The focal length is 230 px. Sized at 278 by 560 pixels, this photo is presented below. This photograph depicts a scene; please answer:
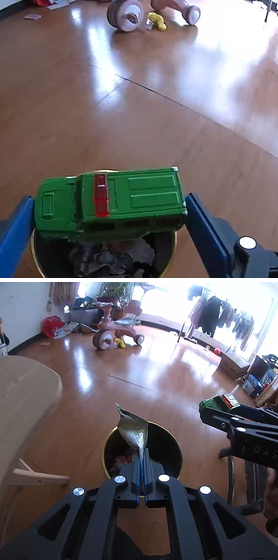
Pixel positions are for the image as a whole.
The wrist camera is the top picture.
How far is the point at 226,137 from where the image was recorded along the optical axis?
0.824m

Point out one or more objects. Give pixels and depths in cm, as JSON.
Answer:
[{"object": "green toy car", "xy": [111, 200], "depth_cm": 9.9}, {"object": "bin", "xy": [50, 275], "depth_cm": 30.6}]

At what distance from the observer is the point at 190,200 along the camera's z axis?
0.106 m

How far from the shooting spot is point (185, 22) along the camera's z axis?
58.68 inches

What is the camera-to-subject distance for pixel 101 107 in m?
0.894

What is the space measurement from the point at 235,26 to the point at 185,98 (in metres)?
1.113

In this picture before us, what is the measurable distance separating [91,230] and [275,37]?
205.9 centimetres

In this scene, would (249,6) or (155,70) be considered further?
(249,6)

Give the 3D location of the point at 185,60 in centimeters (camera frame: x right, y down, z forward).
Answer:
(25.6, -41.6, 114.4)

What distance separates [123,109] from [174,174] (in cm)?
79.3

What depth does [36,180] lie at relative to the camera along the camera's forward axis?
0.675 metres

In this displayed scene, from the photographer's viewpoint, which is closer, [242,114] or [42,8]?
[242,114]

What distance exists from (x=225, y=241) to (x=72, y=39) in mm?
1436

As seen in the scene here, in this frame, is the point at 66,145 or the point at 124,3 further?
the point at 124,3

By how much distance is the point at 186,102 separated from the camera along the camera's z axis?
3.060ft

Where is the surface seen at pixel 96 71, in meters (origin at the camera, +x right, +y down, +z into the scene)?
(-0.201, -0.331, 1.054)

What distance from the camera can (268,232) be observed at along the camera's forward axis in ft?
1.949

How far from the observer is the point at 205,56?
1184mm
